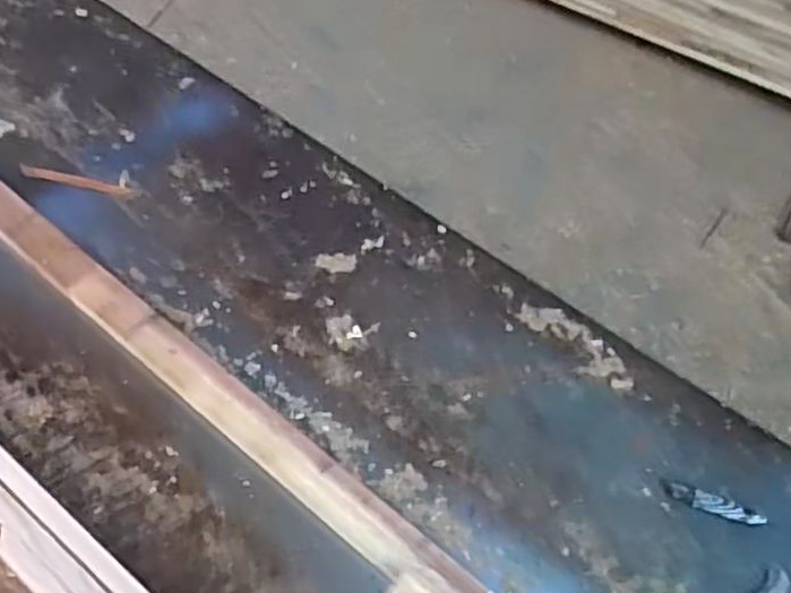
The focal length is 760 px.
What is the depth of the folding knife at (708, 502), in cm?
67.0
